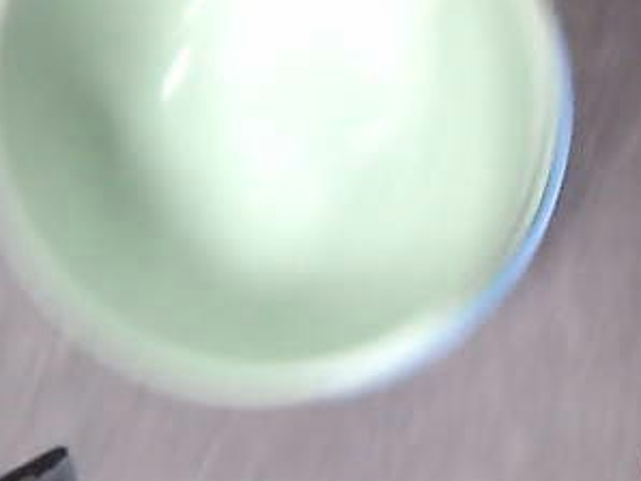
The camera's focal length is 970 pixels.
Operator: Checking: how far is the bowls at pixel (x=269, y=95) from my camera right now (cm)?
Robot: Looks like 31 cm.
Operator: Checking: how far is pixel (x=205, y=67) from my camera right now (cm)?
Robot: Looks like 31 cm.
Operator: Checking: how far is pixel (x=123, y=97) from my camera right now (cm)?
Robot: Looks like 29 cm.
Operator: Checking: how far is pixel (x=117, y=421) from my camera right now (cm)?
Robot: Looks like 32 cm.
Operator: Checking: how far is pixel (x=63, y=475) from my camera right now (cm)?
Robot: Looks like 12 cm.
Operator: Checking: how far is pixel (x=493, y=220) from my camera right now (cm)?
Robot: Looks like 22 cm.
